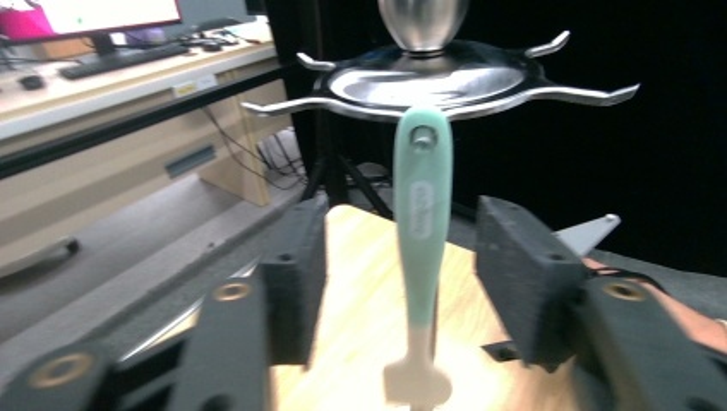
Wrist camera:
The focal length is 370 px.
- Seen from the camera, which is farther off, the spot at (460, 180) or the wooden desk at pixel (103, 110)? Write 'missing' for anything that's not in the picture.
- The spot at (460, 180).
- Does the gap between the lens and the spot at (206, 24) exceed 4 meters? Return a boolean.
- False
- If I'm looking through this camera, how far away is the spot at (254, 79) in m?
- 1.30 meters.
